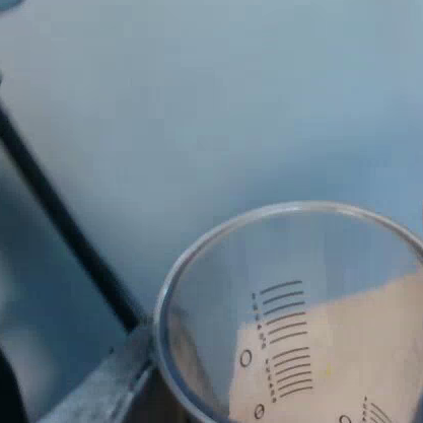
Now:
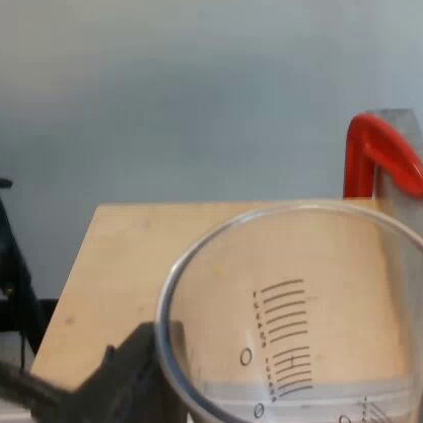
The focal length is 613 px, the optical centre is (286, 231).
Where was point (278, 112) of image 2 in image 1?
[377, 190]
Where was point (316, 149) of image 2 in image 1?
[422, 214]
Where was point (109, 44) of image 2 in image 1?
[220, 174]
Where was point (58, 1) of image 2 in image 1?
[173, 152]
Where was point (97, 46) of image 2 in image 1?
[211, 178]
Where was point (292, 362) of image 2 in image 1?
moved
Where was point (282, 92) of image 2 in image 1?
[376, 173]
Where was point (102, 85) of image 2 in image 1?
[222, 209]
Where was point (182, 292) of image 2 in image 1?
moved
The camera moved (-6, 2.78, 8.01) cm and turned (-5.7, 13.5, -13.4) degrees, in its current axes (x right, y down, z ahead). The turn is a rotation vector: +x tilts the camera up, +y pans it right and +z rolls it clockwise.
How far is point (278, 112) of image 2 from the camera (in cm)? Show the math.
Same point in image 1: (377, 190)
Lens distortion: small
With the camera's turn undone = (377, 190) rotated by (5.7, -13.5, 13.4) degrees = (247, 135)
Shift in x = 247 − 278 = -31 px
Pixels from centre = 247 − 286 = -39 px
Depth = (focal length × move right − pixels from centre × move ahead) / shift = (613 × (-6) − (-39) × 8.01) / (-31) = (-3678 − (-312.39)) / (-31) = -3365.61 / (-31) = 108.6 cm
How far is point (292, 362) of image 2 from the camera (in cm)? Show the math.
Same point in image 1: it moved, so can't triangulate
Estimated depth ≈ 14.7 cm
